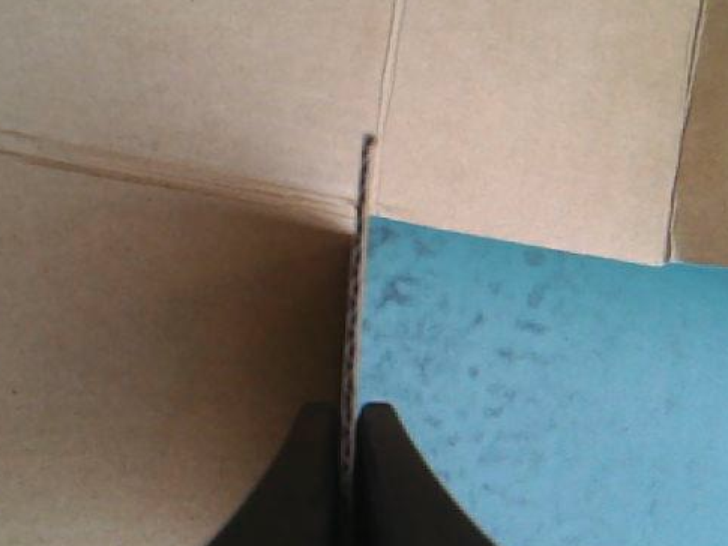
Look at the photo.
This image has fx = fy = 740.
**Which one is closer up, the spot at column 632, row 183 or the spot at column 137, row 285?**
the spot at column 137, row 285

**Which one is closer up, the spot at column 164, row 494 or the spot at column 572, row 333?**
the spot at column 164, row 494

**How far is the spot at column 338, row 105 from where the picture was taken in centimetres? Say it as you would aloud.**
eighteen centimetres

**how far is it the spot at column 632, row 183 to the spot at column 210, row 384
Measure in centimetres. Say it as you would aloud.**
fourteen centimetres

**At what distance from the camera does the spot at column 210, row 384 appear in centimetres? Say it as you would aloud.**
seventeen centimetres

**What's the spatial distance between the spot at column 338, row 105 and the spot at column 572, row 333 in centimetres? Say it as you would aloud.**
ten centimetres

